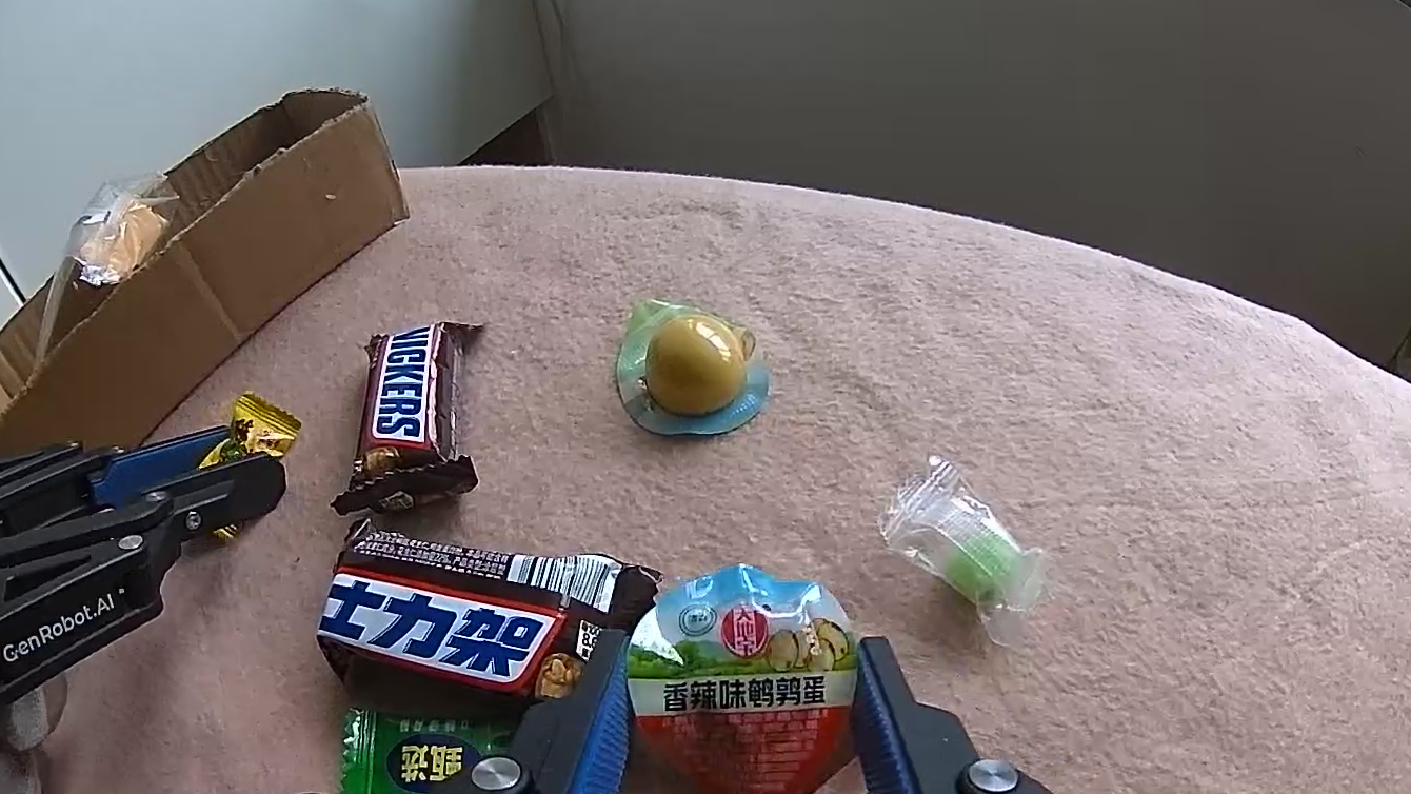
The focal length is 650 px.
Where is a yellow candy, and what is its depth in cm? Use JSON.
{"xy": [258, 429], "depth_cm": 16.9}
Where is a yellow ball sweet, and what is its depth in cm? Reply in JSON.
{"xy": [695, 371], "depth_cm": 15.9}
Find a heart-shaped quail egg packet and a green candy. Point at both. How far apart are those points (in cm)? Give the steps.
Heart-shaped quail egg packet: pixel (742, 697), depth ≈ 10.8 cm
Green candy: pixel (416, 760), depth ≈ 11.3 cm
Gap across the image ≈ 6.9 cm
Depth gap = 11.3 - 10.8 = 0.5 cm
Total distance = sqrt(gap across the image^2 + depth gap^2) = sqrt(6.9^2 + 0.5^2) = 6.9 cm
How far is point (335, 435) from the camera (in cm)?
17.6
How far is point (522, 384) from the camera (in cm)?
18.0
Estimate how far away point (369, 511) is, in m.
0.157
